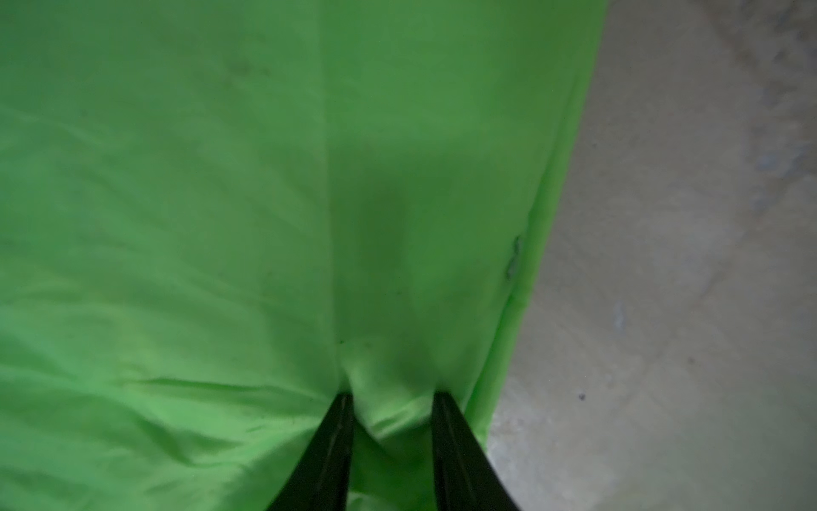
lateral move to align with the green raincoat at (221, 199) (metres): 0.050 to the left
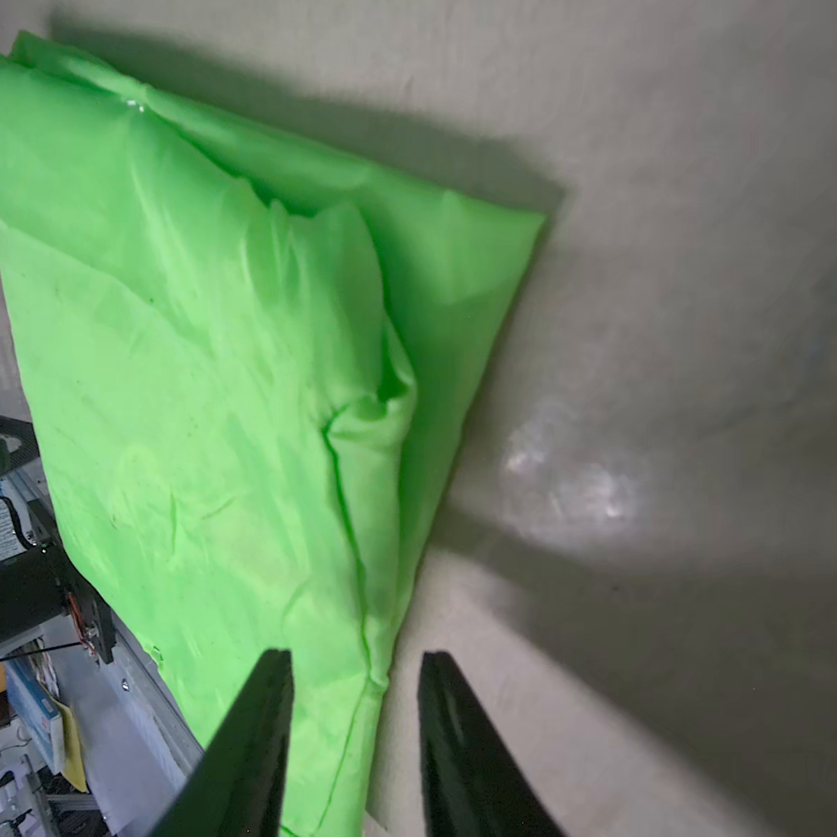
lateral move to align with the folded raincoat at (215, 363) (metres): 0.033 to the left
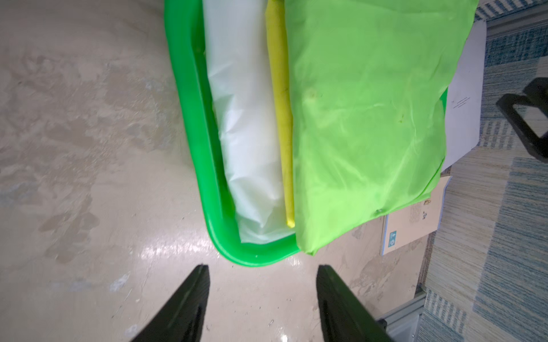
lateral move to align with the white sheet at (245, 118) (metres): 0.021 to the left
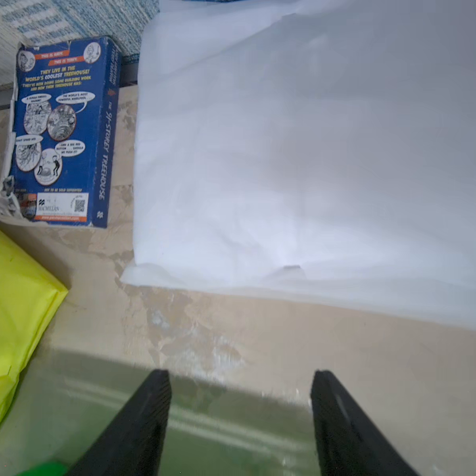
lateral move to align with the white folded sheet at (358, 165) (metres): 0.079 to the right
